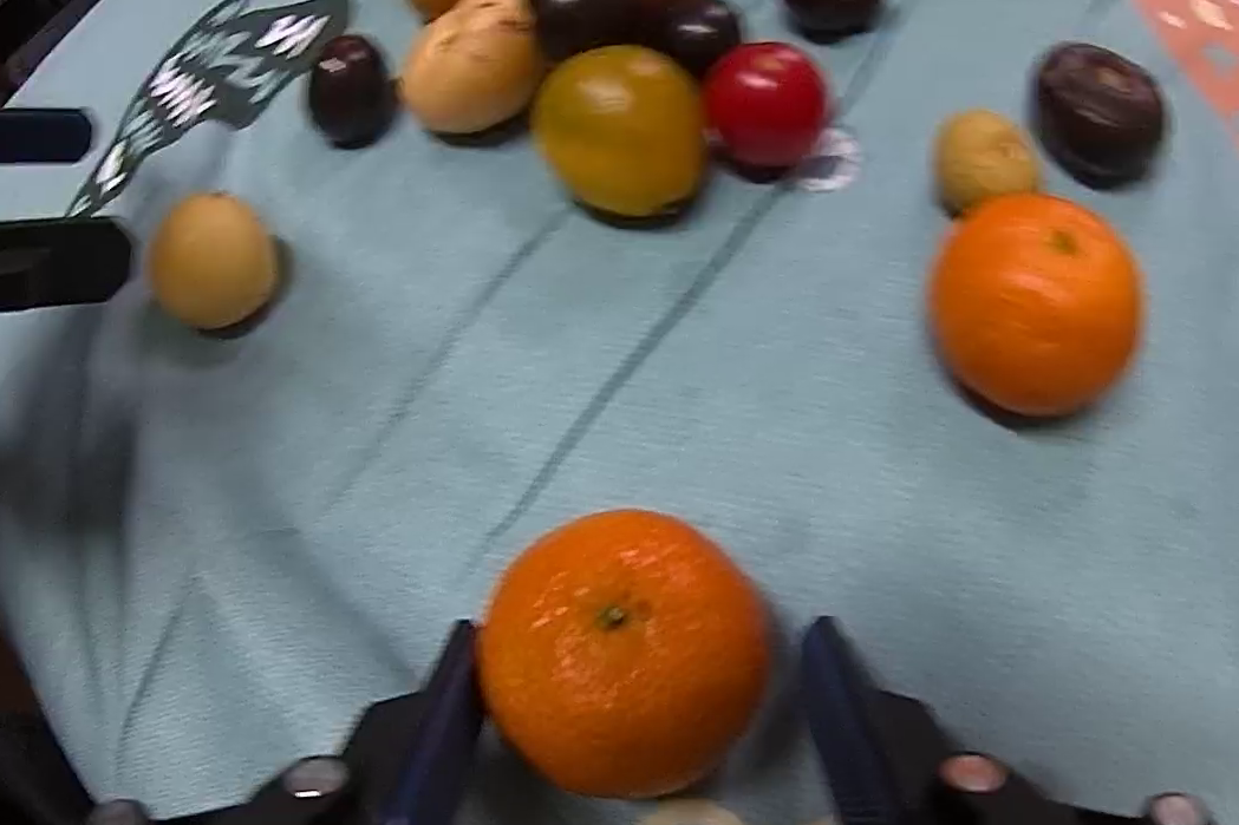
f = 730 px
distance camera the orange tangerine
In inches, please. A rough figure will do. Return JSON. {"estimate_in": 4}
